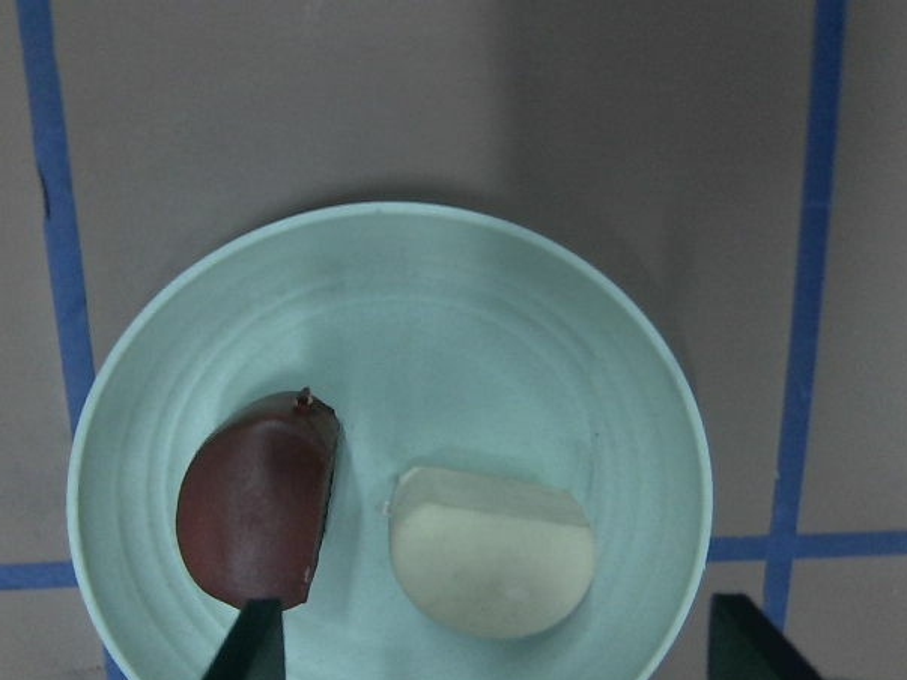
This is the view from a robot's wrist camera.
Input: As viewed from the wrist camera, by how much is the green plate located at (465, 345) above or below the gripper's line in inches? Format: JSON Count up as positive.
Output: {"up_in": 2.2}
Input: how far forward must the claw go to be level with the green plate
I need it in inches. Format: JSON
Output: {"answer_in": 2.8}
